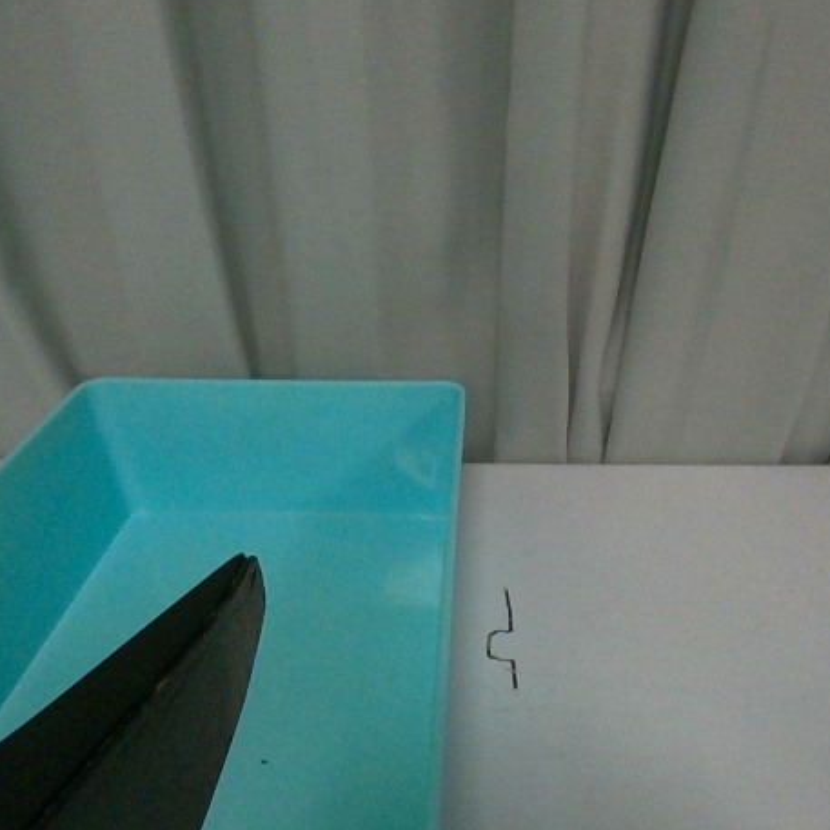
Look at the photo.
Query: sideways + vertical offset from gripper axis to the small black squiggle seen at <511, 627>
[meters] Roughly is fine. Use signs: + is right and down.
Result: 0.01, 0.26
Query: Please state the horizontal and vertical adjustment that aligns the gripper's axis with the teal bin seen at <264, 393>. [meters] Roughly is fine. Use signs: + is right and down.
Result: -0.14, 0.15
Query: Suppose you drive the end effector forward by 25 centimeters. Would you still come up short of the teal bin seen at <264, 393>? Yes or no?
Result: Yes.
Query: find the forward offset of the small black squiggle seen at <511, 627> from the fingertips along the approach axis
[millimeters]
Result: 227
